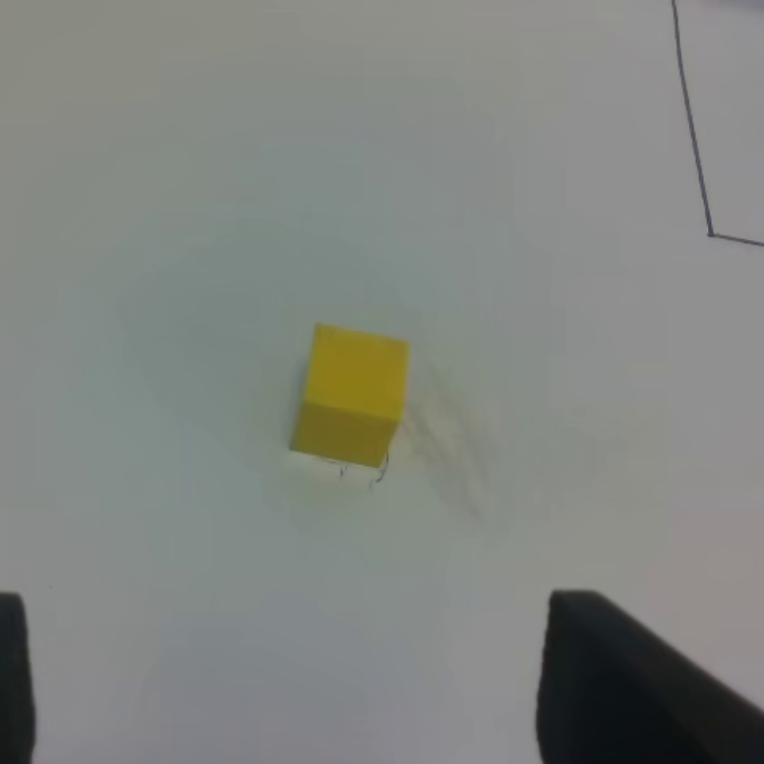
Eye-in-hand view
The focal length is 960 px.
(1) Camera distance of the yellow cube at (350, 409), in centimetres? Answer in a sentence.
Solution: From where the picture was taken, the yellow cube at (350, 409) is about 36.0 cm away.
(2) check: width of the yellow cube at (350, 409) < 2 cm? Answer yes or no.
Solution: no
